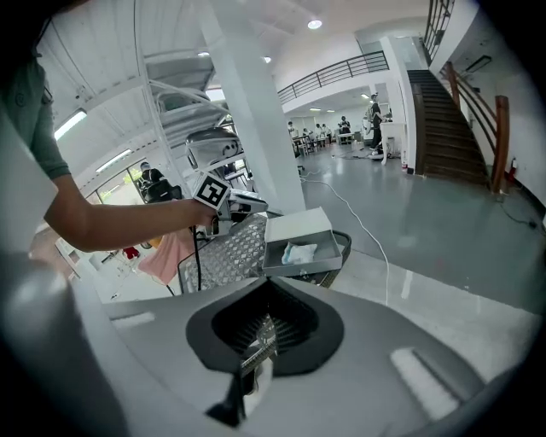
Estimate the camera's range to the spot at pixel (272, 223). Give it in mm. No need to be exact.
=> 562
Estimate the distance from the camera to the spot at pixel (263, 334). Give it in mm. No need to be exact.
=> 275
does the camera sit more than 3000 millimetres from the spot at pixel (339, 103)
(yes/no)
=> yes
how far is the spot at pixel (180, 274) from the spot at pixel (233, 219) in real life
Give it in mm. No need to be exact.
=> 545
Compute the depth of the spot at pixel (164, 160) in camera coordinates. Give it in mm. No need to be exact.
=> 3929
From where this photo was taken, how far away is the spot at pixel (180, 274) (mm)? No need to be exact.
=> 576
At what distance from the camera does the spot at pixel (233, 219) appear (mm)? No need to be exact.
=> 338
